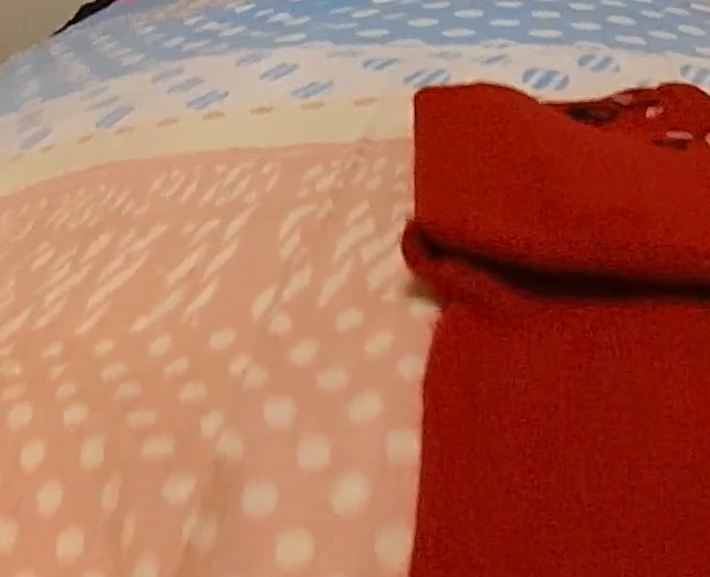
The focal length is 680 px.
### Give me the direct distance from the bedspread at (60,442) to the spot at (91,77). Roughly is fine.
55 cm

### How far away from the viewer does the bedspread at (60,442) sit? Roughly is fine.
19 cm

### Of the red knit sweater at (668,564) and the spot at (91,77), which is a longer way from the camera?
the spot at (91,77)

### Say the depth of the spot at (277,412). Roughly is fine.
19 cm

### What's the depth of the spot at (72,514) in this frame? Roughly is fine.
17 cm

